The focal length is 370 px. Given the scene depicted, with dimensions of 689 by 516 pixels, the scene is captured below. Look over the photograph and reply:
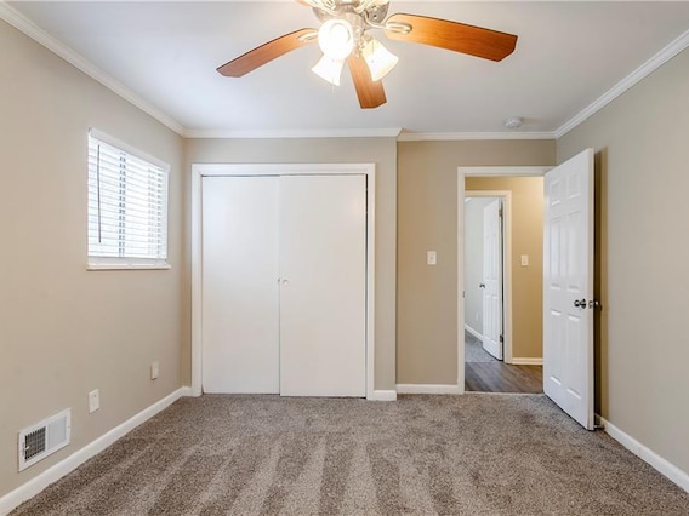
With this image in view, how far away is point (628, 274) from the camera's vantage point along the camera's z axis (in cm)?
222

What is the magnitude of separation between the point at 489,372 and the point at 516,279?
1139 mm

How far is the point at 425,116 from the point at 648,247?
170 centimetres

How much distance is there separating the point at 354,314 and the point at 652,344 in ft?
6.52

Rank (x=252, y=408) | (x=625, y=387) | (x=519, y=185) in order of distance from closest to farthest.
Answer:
(x=625, y=387) < (x=252, y=408) < (x=519, y=185)

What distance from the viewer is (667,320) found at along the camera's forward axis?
1.91m

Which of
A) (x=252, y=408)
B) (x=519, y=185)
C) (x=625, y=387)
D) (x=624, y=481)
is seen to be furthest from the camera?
(x=519, y=185)

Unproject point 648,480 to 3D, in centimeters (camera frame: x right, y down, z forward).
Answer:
(159, 116, 186)

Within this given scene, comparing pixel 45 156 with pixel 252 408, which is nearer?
pixel 45 156

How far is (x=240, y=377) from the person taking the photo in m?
3.22

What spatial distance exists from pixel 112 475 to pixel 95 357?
658 mm

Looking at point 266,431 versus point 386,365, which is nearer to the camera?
point 266,431

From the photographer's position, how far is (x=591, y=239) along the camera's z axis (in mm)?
2414

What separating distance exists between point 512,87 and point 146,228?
2705 mm

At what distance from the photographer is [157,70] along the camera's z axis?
221 centimetres

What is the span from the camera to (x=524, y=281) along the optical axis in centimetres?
424

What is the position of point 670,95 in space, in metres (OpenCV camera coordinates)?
(1.74, -0.87, 1.91)

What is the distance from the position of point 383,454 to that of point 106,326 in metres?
1.86

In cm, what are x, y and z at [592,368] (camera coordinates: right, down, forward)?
(167, 75, 242)

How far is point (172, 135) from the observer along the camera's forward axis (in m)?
3.07

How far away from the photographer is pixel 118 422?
243cm

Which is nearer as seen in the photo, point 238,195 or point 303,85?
point 303,85

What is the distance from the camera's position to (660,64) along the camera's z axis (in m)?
1.95
